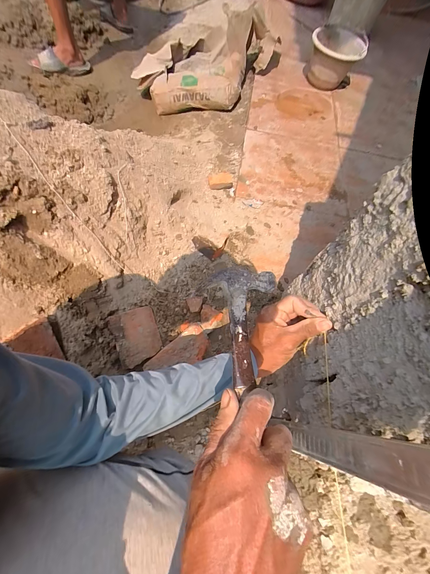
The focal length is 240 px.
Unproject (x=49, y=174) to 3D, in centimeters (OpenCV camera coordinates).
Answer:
(-32.7, -22.1, 48.3)

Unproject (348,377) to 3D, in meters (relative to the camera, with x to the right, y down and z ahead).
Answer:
(0.148, 0.100, 0.271)

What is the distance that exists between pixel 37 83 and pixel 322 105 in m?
1.473

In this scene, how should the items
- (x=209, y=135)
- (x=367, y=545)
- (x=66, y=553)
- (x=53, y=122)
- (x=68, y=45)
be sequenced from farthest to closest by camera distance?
1. (x=68, y=45)
2. (x=209, y=135)
3. (x=53, y=122)
4. (x=367, y=545)
5. (x=66, y=553)

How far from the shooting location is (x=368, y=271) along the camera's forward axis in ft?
0.887

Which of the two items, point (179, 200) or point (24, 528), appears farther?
point (179, 200)

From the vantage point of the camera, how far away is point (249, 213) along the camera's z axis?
819mm

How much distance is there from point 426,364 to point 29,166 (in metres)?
0.650

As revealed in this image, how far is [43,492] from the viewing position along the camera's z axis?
0.902 ft

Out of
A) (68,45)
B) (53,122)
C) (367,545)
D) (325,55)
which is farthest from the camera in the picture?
(68,45)

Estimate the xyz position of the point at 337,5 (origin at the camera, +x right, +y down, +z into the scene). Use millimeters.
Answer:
(834, -1918, 1666)

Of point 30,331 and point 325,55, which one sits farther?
point 325,55

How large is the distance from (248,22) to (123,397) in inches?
62.37

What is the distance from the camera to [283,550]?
0.506 ft

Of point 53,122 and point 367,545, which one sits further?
point 53,122

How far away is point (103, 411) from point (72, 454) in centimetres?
5.2

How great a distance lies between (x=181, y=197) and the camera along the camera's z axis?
756 mm

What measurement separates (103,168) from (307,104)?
44.68 inches

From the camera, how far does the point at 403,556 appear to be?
41.1 cm

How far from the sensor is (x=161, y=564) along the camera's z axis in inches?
9.10

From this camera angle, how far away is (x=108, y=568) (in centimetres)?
23.2

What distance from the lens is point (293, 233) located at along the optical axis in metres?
0.806

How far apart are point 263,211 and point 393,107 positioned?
4.064 feet
